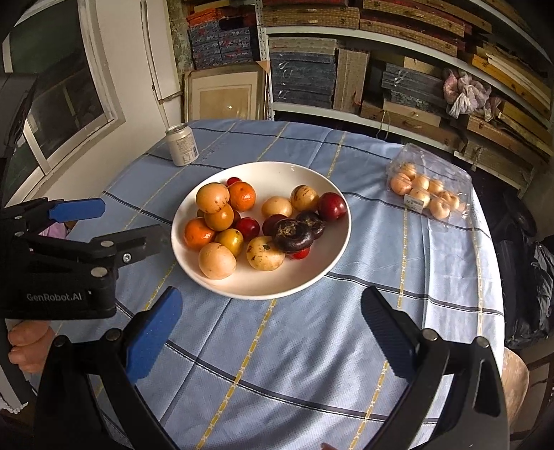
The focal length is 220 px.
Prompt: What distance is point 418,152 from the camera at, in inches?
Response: 13.7 inches

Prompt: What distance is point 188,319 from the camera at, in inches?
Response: 9.4 inches

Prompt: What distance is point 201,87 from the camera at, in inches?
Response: 47.8 inches

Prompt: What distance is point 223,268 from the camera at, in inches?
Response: 9.5 inches

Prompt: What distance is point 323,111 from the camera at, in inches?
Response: 46.2 inches

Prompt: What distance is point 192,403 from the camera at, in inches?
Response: 6.7 inches

